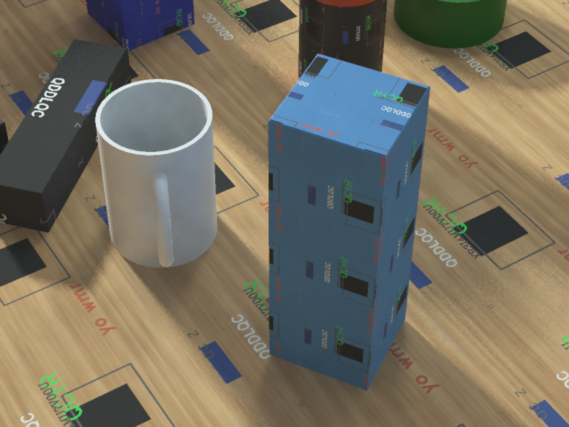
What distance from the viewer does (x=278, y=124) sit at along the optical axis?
0.72 meters

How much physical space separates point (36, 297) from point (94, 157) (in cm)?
14.8

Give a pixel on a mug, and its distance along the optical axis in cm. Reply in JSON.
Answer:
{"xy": [160, 173], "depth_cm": 86.1}

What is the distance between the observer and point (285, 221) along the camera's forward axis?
775mm

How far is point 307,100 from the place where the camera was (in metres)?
0.74

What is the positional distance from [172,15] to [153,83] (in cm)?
22.0

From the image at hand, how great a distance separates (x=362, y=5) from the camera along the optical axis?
0.98 metres

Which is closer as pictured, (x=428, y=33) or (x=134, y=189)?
(x=134, y=189)

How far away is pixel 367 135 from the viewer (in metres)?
0.72

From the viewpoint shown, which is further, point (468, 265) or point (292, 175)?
point (468, 265)

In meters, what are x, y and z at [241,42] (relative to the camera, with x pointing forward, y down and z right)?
(1.117, -0.148, -0.037)

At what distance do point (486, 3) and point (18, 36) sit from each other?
0.40 meters

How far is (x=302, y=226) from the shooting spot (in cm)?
77.2

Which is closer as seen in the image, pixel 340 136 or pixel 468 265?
pixel 340 136

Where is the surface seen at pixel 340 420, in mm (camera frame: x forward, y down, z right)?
(835, 133, 36)

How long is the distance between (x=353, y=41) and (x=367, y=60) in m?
0.03

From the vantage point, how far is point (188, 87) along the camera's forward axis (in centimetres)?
90.2

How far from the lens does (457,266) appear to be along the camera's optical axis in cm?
93.1
